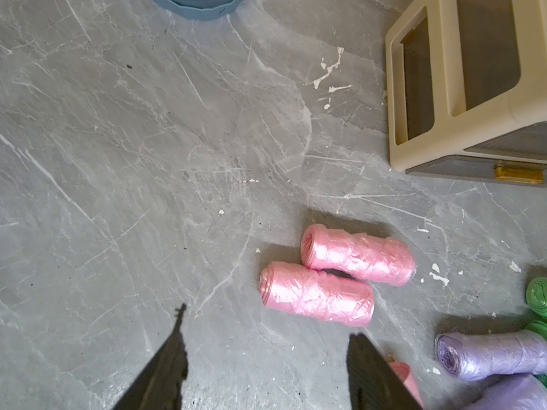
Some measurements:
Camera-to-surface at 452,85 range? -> Looking through the camera, the surface at 452,85 is about 24.3 cm away.
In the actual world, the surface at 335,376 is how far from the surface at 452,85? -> Between the surface at 335,376 and the surface at 452,85, the distance is 26.4 cm.
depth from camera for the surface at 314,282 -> From where the picture was taken, the surface at 314,282 is about 26.4 cm away.
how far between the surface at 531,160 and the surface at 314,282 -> The surface at 531,160 and the surface at 314,282 sit about 21.0 cm from each other.
